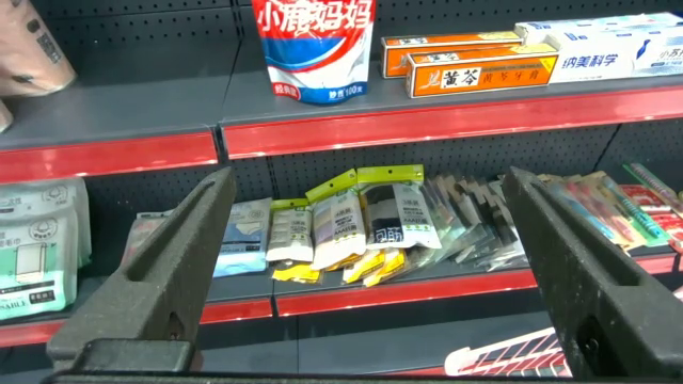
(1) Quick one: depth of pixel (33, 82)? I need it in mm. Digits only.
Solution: 488
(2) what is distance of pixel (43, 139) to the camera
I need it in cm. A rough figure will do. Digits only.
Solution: 42
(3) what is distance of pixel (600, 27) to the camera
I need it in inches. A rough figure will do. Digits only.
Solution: 18
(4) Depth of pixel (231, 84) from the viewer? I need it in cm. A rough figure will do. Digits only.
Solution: 50
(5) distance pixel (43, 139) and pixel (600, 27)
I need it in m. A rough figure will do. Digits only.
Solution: 0.71
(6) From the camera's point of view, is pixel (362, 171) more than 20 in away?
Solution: yes
